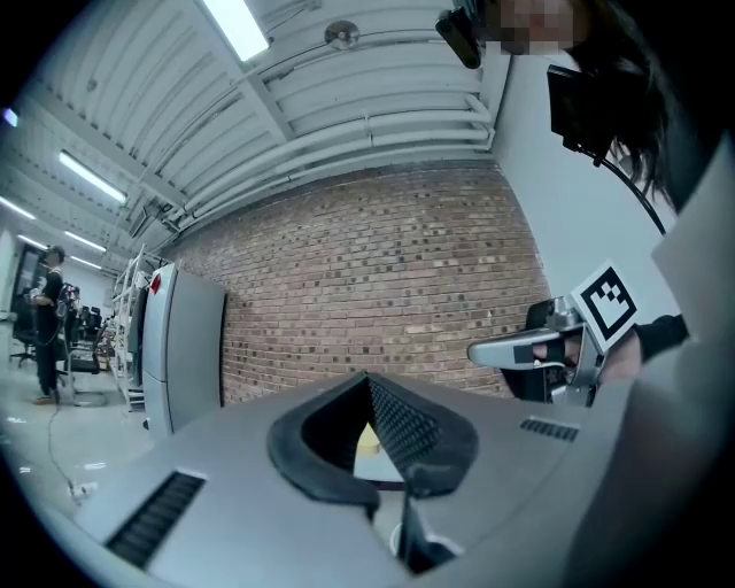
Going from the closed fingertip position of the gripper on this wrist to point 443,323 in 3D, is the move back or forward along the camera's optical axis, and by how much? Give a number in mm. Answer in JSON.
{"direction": "forward", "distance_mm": 896}

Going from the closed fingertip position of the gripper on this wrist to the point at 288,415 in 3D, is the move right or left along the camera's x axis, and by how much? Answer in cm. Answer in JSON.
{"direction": "left", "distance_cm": 3.8}

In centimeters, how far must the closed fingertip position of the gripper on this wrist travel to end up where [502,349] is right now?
14.5

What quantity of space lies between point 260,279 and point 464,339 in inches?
64.17

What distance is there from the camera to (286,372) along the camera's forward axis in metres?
1.14

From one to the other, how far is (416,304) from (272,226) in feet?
4.83

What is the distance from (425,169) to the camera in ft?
4.33

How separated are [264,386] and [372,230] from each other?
147.1 centimetres

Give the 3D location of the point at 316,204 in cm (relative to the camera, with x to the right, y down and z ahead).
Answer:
(-43.4, -77.7, 145.7)

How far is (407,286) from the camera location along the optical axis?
1111mm

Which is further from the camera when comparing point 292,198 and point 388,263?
point 292,198

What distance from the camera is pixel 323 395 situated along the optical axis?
76mm

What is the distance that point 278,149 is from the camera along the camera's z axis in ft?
3.80

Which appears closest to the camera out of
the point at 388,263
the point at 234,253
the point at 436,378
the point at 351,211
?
the point at 436,378

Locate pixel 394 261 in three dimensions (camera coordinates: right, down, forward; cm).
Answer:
(20.6, -20.0, 117.0)

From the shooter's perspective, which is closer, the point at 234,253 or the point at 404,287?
the point at 404,287

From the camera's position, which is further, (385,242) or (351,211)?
(351,211)

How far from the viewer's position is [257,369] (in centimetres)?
119.2

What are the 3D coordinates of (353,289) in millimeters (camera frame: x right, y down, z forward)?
(-77, -3, 1183)

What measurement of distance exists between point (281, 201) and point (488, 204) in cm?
190.1

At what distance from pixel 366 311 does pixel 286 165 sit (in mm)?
1486

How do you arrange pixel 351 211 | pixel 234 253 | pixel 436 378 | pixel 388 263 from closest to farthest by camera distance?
1. pixel 436 378
2. pixel 388 263
3. pixel 351 211
4. pixel 234 253

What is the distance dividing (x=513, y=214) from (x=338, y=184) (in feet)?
5.03

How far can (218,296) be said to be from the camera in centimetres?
131.2

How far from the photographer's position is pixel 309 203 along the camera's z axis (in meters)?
1.48

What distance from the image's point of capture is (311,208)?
145.7 centimetres

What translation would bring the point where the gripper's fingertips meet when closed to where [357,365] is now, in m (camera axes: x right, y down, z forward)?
(-0.050, 0.427, 0.944)
